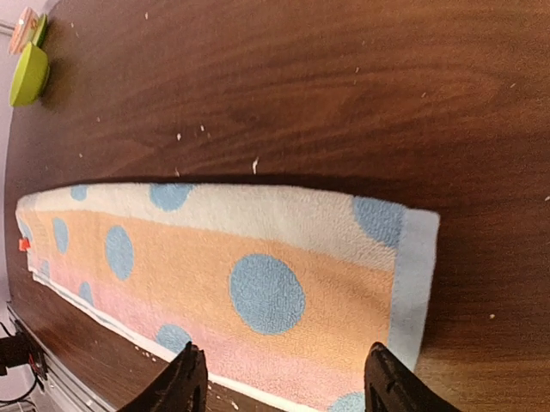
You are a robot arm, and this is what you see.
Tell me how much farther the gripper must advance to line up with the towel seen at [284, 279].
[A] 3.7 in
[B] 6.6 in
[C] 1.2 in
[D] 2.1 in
[D]
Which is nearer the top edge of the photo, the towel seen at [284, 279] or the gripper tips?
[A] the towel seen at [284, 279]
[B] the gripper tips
[A]
